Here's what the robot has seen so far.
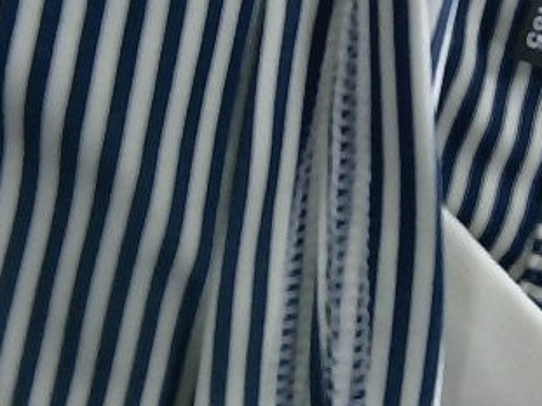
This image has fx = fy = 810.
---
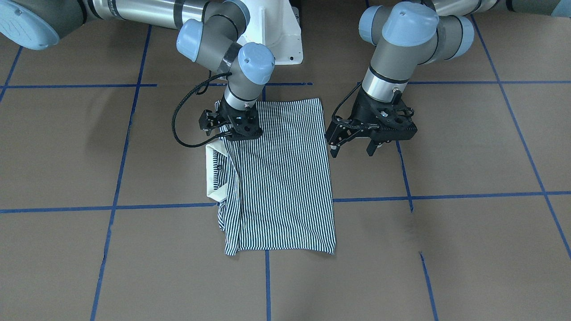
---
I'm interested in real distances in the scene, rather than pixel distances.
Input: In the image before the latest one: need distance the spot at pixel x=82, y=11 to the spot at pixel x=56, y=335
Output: 0.055 meters
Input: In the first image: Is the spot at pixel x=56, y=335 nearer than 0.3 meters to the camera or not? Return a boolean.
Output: true
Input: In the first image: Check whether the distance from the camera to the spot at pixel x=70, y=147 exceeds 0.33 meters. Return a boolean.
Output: false
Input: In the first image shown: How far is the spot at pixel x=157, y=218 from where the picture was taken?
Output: 0.142 meters
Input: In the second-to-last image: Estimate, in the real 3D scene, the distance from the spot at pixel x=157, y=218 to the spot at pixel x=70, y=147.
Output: 0.019 meters
